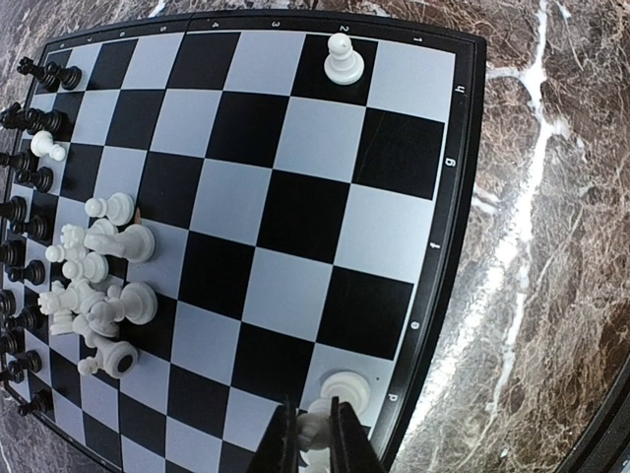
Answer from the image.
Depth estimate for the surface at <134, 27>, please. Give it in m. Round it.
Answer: 0.15m
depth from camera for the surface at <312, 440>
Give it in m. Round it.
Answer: 0.07m
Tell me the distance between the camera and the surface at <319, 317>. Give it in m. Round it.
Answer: 0.13m
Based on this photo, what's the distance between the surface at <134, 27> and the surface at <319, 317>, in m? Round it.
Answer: 0.18m
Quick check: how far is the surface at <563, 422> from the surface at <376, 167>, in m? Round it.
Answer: 0.16m
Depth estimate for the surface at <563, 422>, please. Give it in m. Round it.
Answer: 0.12m
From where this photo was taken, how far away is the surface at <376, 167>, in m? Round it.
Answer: 0.12m
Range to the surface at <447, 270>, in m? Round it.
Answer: 0.12m
